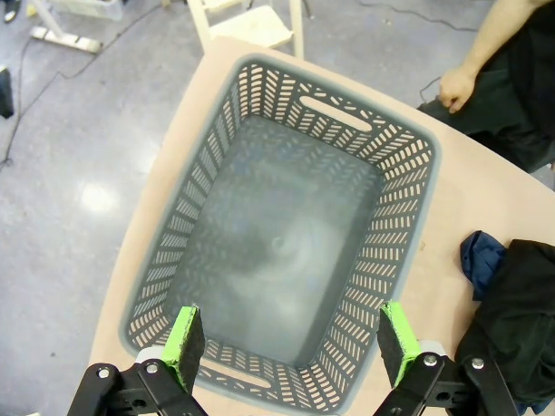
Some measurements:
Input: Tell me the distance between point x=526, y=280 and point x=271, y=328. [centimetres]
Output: 36.8
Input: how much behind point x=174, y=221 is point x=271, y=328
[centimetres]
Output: 8.5
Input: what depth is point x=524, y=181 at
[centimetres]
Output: 45.1
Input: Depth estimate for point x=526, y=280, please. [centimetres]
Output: 36.8
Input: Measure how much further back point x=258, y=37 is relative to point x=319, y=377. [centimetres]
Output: 82.7
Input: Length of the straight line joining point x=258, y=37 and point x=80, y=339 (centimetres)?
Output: 144.7
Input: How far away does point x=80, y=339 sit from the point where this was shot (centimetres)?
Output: 114.4
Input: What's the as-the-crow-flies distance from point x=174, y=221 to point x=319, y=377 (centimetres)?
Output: 23.7
